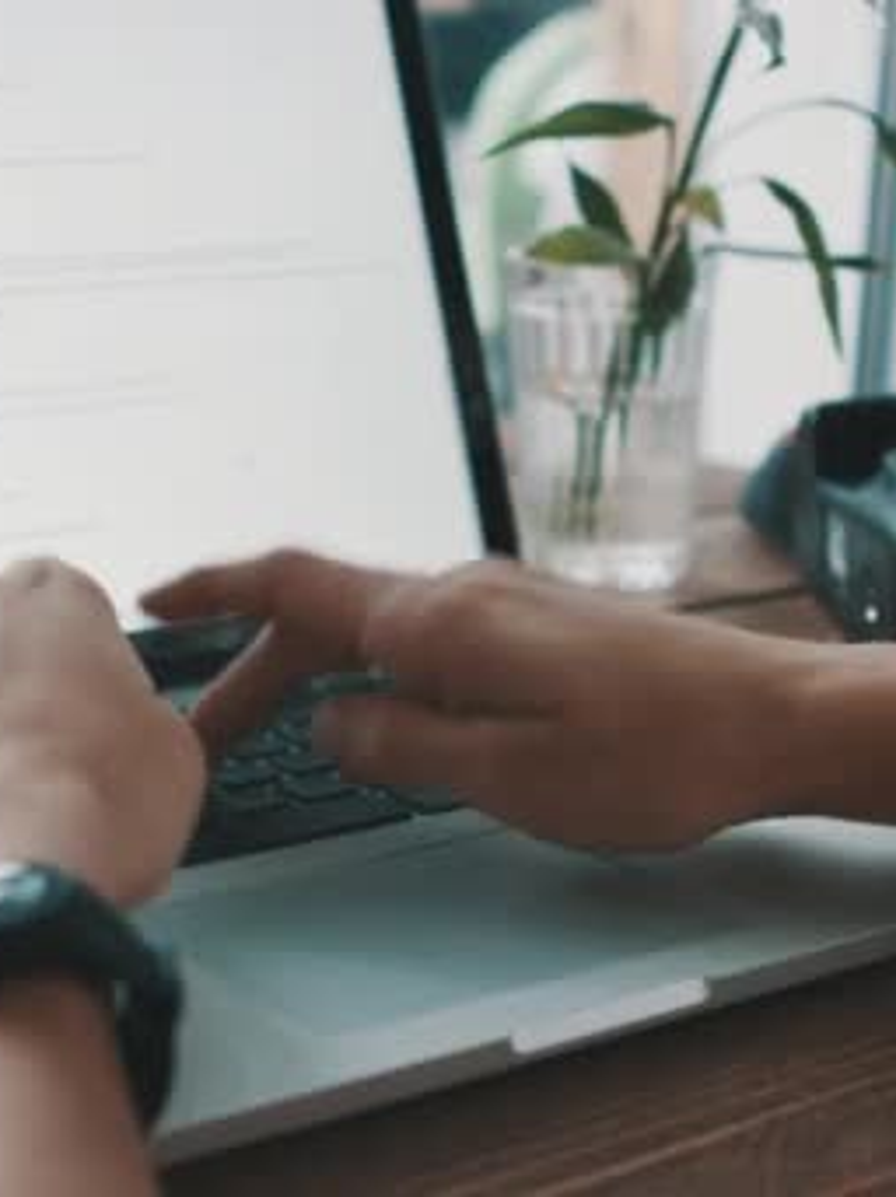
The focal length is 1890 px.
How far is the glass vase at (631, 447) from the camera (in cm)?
93.2
